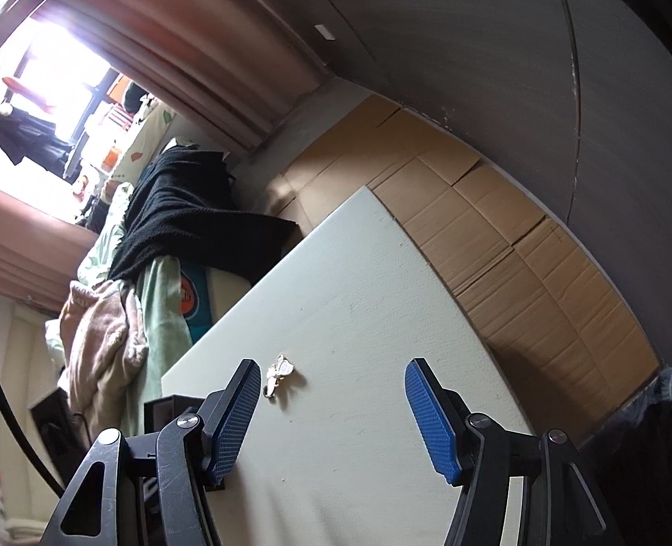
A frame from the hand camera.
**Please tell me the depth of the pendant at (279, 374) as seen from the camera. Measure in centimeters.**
25.3 cm

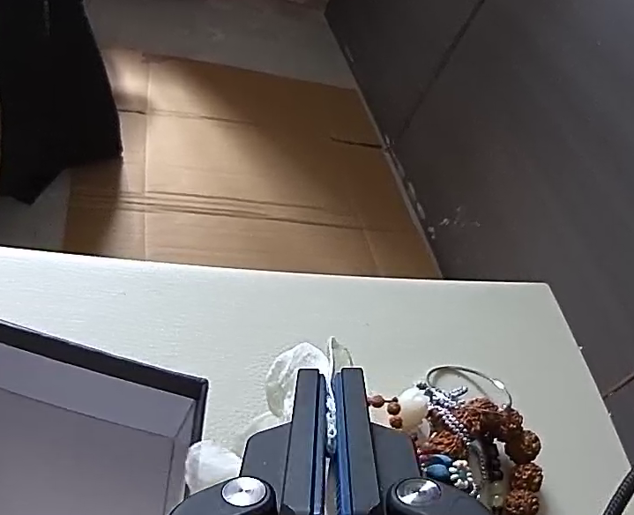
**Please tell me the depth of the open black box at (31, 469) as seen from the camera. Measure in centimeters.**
18.4 cm

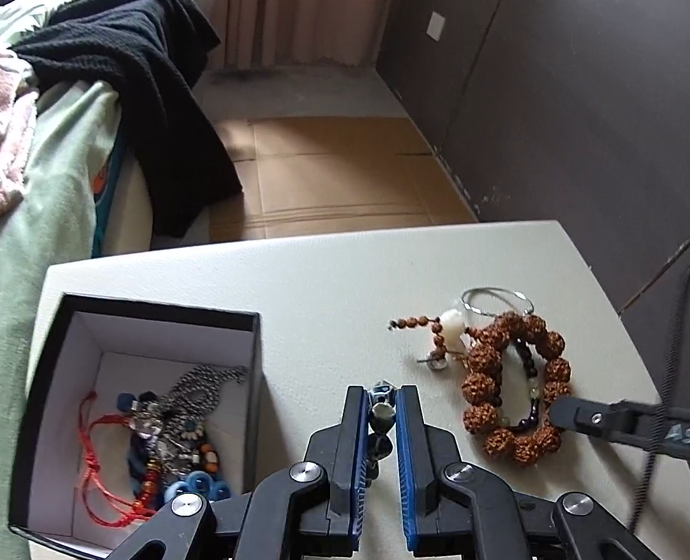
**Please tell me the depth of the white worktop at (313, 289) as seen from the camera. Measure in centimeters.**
24.2 cm

